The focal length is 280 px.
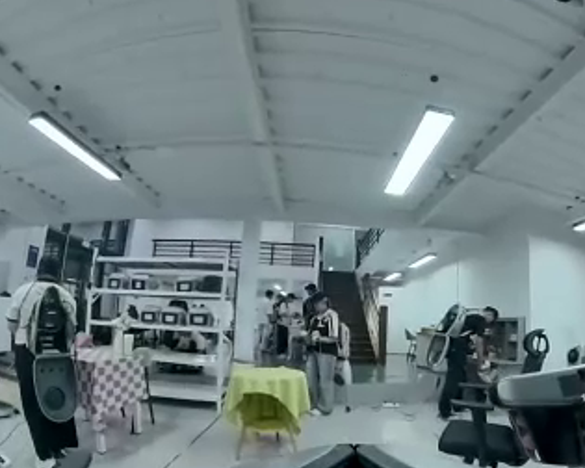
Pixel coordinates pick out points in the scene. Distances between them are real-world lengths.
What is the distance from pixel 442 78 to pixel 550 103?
30.73 inches

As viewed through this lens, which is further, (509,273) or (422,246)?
(422,246)

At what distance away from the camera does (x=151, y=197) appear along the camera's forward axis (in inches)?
165.77

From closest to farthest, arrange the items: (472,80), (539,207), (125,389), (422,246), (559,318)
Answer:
(472,80) → (125,389) → (559,318) → (539,207) → (422,246)

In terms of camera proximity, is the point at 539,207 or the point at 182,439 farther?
the point at 539,207

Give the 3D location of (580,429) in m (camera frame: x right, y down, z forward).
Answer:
(0.246, 0.159, 0.121)

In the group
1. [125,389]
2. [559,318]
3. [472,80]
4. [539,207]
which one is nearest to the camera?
[472,80]

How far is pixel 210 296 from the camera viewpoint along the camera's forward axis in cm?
341.5

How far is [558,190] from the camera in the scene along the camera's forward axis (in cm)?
257.8

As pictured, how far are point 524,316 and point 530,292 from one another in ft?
1.079

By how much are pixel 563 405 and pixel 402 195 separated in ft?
12.499

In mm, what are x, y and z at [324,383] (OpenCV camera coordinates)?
(341, 1864, 3178)

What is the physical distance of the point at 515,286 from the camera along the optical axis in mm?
2964

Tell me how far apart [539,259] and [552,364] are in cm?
146.2

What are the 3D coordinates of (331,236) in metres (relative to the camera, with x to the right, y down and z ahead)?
(0.745, 0.042, 5.499)

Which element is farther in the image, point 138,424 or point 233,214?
point 233,214

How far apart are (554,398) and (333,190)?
376.2 cm

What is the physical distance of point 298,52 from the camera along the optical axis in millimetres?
1897

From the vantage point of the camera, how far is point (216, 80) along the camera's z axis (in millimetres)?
2222

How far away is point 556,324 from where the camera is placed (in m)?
2.506

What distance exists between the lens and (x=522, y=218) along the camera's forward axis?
3093 mm

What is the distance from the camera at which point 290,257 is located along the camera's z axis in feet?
18.645

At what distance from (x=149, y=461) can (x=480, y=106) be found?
3852 mm
